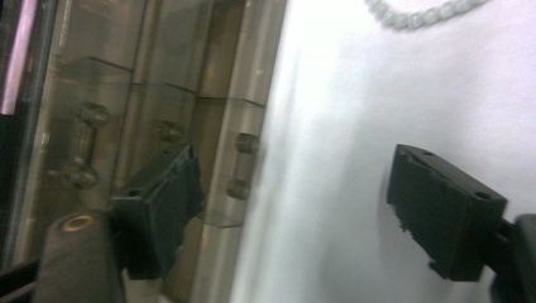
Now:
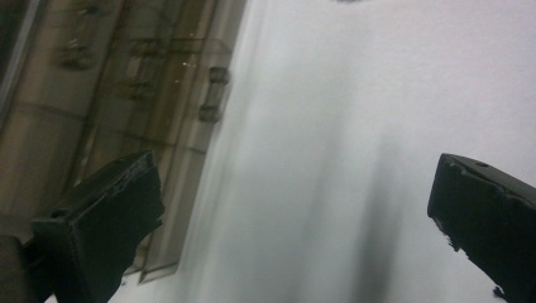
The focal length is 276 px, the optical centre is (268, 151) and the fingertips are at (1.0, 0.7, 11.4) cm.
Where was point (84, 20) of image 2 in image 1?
[83, 136]
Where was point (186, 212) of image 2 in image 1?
[227, 287]
